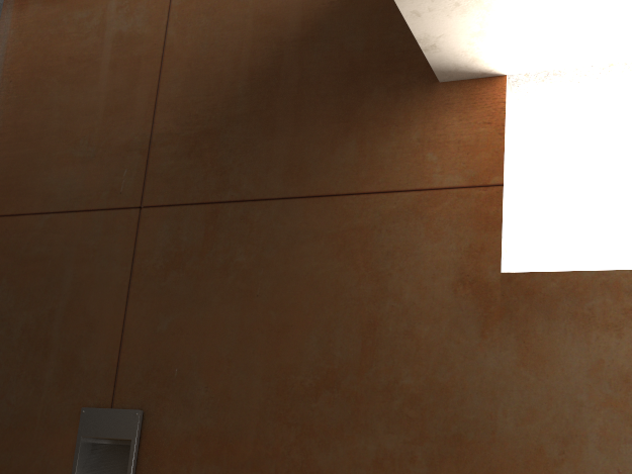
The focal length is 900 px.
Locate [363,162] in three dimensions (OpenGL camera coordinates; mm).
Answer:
(144, 226, -2731)

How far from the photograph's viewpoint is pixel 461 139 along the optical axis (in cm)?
263

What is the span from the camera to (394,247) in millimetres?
2605

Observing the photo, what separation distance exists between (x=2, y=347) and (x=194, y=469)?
0.88 meters

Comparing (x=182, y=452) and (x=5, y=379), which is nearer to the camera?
(x=182, y=452)

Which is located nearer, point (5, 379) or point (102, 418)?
point (102, 418)

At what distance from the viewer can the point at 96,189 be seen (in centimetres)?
310

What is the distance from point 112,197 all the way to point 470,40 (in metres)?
1.32

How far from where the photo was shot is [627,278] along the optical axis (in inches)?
91.7

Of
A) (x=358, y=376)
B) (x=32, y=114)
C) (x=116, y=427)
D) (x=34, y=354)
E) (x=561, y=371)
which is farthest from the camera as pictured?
(x=32, y=114)

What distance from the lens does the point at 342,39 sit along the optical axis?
2.90 m

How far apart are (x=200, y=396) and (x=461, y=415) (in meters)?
0.80

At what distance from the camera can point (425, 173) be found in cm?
264

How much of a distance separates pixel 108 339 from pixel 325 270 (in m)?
0.77

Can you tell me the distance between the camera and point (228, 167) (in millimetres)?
2915

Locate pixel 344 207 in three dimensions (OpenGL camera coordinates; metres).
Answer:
(0.08, 0.09, -2.71)

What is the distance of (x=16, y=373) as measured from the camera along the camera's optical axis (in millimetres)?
2984

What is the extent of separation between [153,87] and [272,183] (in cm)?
64

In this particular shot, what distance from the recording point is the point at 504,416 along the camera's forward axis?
7.67 ft

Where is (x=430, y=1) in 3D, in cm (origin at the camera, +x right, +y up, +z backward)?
(29, 60, -231)

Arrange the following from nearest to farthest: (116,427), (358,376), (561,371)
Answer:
(561,371) < (358,376) < (116,427)

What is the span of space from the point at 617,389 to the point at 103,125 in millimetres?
1930
